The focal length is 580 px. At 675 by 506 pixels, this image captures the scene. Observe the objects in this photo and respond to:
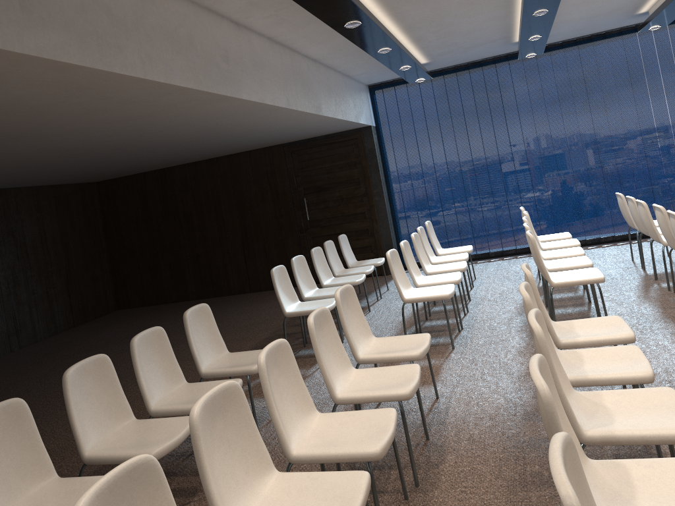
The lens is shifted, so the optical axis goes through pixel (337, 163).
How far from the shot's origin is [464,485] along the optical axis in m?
2.90

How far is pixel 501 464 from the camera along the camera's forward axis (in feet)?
9.96

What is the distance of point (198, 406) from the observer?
2126 millimetres

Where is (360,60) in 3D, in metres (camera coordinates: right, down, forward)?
(0.30, -1.36, 7.57)

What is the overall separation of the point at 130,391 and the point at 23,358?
3488mm

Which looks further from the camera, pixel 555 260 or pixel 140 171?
pixel 140 171

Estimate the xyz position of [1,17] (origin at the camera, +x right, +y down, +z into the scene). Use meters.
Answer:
(-1.52, -0.66, 2.61)

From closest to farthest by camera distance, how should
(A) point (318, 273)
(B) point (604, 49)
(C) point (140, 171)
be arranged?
(A) point (318, 273) < (B) point (604, 49) < (C) point (140, 171)

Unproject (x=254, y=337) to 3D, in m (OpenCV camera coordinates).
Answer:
(-0.98, 2.05, 6.84)

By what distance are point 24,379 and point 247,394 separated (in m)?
3.55

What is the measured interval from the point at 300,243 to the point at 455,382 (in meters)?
5.77

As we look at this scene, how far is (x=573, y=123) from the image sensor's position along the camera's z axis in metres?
8.81

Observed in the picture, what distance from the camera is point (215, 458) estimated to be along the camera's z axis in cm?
216

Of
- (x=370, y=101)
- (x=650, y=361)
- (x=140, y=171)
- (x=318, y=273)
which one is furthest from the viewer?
(x=140, y=171)

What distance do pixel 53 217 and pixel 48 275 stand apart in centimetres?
98

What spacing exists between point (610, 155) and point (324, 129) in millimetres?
4304

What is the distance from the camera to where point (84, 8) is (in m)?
3.16

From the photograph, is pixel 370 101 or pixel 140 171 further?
pixel 140 171

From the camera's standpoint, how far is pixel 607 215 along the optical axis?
8698 millimetres

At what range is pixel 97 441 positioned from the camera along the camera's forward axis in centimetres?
306

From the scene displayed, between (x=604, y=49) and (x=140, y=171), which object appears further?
(x=140, y=171)

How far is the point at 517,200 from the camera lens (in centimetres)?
906

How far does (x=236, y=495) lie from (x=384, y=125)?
778cm
